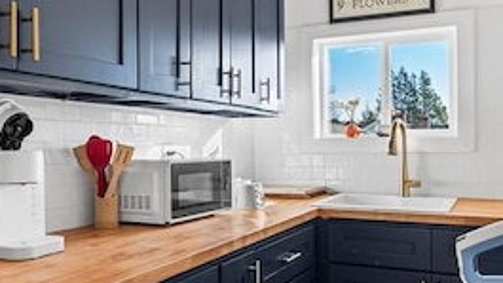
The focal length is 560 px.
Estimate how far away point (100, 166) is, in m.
2.123
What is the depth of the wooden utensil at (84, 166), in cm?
213.3
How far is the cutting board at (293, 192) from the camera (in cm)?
323.4
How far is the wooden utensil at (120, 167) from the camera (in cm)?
218.6
